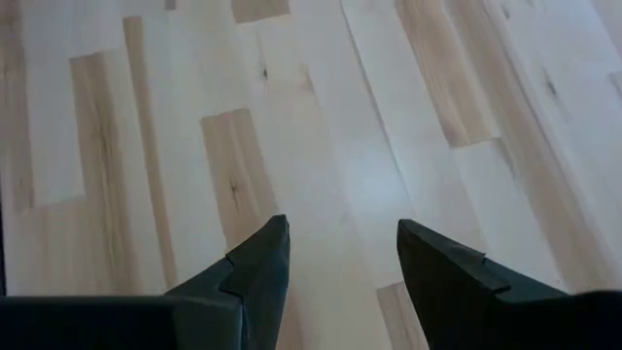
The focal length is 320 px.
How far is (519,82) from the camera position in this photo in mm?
257

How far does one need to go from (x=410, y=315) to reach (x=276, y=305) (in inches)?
6.12

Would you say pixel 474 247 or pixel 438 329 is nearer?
pixel 438 329

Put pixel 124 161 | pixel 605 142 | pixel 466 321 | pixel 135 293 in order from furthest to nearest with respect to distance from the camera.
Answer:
pixel 605 142 > pixel 124 161 > pixel 135 293 > pixel 466 321

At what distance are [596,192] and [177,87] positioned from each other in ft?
1.076

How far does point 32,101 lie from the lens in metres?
0.233

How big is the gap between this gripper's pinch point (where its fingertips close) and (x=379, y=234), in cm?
12.0

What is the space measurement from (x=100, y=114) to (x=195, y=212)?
0.105 metres

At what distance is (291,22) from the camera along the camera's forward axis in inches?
10.22

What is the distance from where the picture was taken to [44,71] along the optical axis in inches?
9.42

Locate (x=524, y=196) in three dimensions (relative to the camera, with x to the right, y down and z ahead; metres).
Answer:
(0.155, 0.014, 0.234)

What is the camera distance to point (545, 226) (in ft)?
0.752

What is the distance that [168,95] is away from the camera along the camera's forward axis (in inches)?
9.43

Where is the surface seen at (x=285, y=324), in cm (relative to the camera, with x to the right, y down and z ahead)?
(-1.9, 9.5, 20.5)

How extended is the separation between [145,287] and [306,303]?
10.6cm

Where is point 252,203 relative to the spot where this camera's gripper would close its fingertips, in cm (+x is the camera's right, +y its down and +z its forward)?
(-5.5, 0.0, 11.4)

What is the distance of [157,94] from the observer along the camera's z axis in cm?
23.9

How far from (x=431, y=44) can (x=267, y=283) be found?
254mm

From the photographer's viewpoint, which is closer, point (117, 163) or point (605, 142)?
point (117, 163)

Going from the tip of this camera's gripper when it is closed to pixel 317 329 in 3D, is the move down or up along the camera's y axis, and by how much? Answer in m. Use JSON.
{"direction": "down", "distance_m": 0.080}

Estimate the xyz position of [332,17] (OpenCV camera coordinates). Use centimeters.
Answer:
(1.5, -13.3, 26.3)

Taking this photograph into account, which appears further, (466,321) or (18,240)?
(18,240)

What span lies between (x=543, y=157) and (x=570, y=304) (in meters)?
0.246

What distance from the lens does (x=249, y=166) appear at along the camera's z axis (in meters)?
0.229

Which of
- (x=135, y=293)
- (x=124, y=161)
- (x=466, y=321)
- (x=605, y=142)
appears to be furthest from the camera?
(x=605, y=142)

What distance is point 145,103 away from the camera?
0.237m

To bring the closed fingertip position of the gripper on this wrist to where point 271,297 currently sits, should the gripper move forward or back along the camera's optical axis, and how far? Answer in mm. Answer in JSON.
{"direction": "back", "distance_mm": 29}
